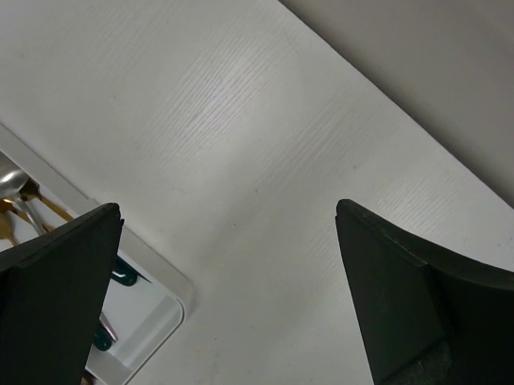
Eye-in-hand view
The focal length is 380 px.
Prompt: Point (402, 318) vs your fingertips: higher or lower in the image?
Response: In the image, point (402, 318) appears lower than the fingertips.

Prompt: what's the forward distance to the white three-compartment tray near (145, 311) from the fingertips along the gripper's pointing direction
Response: Approx. 34 mm.

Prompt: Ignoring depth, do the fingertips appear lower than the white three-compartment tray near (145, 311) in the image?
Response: No.

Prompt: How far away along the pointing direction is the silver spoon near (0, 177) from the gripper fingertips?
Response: Roughly 117 mm.

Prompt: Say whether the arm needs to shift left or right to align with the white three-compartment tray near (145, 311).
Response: I'd say left.

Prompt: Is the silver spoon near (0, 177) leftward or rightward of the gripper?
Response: Left!

